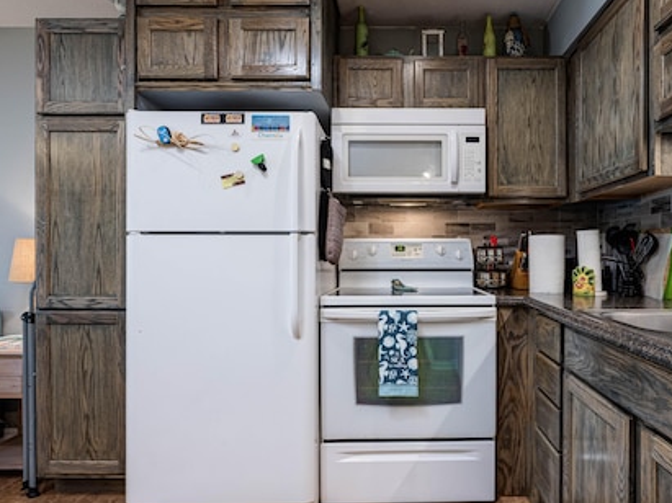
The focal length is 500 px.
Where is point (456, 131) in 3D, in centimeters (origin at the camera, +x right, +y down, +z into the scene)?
(61, -60, 246)

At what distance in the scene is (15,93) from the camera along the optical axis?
129 inches

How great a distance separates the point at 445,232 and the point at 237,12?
58.6 inches

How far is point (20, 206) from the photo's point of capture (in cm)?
325

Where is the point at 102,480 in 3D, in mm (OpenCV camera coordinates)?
(-1033, 1038, 2409)

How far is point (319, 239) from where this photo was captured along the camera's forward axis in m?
2.18

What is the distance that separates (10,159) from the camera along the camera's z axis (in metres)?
3.27

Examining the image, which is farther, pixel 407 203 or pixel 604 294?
pixel 407 203

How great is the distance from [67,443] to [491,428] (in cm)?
185

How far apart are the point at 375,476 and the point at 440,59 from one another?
200 cm

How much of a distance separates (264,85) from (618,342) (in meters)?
1.76

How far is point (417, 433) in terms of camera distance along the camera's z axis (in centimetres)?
208

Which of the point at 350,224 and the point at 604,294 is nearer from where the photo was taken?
the point at 604,294

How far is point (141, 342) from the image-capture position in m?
2.13

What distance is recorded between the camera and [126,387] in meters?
2.16

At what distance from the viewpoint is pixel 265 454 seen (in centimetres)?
205

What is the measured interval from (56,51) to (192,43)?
61 cm

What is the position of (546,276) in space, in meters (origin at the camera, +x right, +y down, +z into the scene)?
(1.02, 0.12, 2.31)

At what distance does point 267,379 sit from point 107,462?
2.90 feet

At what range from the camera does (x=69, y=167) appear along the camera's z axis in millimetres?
2393

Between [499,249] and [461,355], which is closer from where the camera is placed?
[461,355]
